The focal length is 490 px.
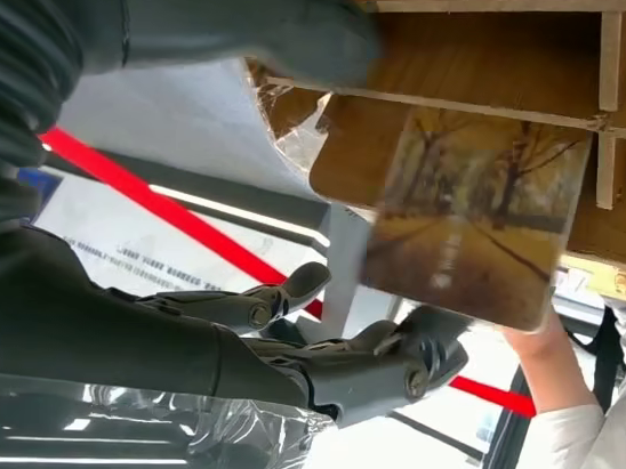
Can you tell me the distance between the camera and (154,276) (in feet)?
12.405

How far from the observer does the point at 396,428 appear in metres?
3.417

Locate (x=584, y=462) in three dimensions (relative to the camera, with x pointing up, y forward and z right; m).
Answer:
(-0.353, 0.709, 0.417)

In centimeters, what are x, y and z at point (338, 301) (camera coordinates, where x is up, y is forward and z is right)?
(-17.8, 130.4, 7.2)

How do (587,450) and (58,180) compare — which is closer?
(587,450)

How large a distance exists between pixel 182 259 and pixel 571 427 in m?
3.322

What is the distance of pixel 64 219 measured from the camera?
470.1 cm

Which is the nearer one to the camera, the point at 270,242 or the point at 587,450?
the point at 587,450

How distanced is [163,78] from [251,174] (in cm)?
102.3

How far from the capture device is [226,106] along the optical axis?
2.601 metres

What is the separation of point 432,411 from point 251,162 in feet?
6.881

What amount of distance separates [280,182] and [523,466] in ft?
7.879

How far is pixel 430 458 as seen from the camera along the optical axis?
10.557 feet

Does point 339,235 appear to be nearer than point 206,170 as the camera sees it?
Yes

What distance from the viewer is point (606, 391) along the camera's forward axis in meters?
1.032

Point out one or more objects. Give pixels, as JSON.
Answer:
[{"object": "key card", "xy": [475, 224]}]

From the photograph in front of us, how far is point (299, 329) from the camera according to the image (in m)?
1.335

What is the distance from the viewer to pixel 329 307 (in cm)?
131.5
